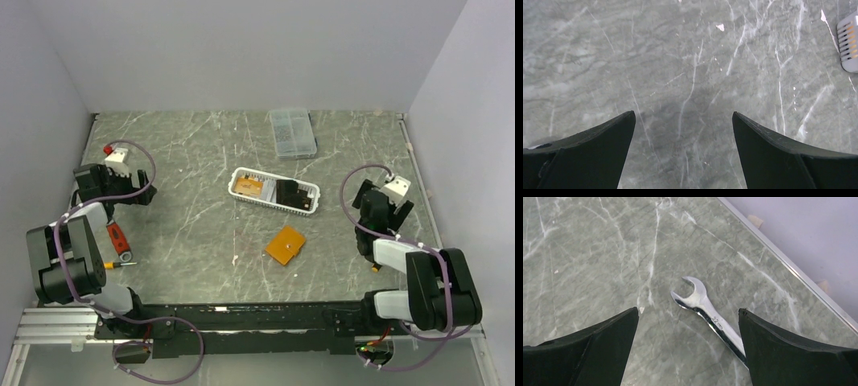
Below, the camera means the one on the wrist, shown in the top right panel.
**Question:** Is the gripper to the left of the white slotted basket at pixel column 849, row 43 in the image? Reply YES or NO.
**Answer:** YES

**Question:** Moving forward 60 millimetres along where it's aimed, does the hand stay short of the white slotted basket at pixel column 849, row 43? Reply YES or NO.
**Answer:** YES

